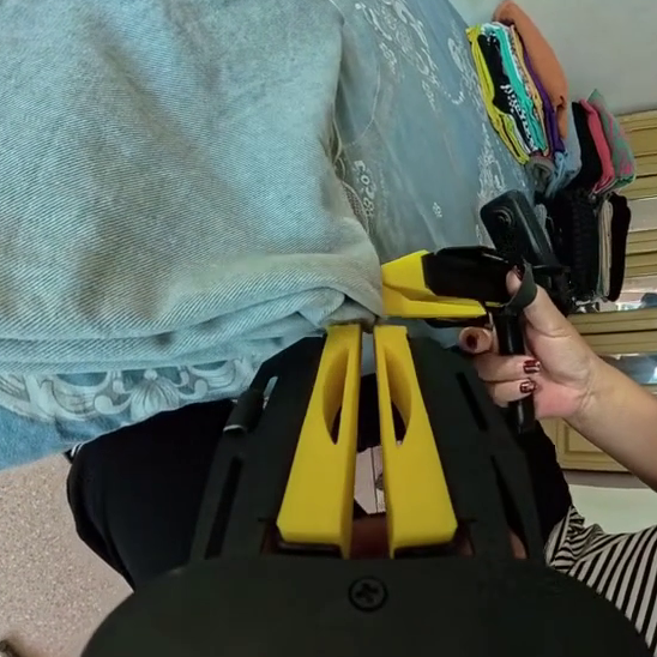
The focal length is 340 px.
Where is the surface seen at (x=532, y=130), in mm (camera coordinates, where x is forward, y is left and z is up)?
(882, -658, 675)

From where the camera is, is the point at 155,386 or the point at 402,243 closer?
the point at 155,386

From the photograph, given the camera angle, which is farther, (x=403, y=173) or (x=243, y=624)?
(x=403, y=173)

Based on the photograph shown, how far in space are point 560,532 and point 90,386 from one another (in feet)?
1.61

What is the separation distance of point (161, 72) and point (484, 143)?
33.14 inches

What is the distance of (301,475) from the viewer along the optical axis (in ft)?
0.24

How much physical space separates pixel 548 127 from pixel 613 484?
6.305 feet

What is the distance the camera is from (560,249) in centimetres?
113.3

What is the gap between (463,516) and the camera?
6.0 centimetres

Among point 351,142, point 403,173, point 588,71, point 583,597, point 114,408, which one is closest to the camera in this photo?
point 583,597

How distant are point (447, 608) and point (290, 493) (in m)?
0.04

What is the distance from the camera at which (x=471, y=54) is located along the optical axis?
82.2 centimetres

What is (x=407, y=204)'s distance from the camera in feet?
1.23

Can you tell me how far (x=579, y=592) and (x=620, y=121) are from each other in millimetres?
2277

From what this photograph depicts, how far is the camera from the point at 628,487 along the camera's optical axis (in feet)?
4.31

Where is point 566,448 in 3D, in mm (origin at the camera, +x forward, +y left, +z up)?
(1620, -1414, -721)

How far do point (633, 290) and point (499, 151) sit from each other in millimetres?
1320

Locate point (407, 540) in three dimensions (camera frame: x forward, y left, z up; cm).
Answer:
(5.9, -1.5, -4.3)

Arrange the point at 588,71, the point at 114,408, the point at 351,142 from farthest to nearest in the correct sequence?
the point at 588,71
the point at 351,142
the point at 114,408

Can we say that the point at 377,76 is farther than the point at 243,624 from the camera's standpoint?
Yes

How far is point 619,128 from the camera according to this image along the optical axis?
0.98 meters

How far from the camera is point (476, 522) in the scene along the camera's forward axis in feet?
0.19

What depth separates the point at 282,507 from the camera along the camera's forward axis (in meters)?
0.07
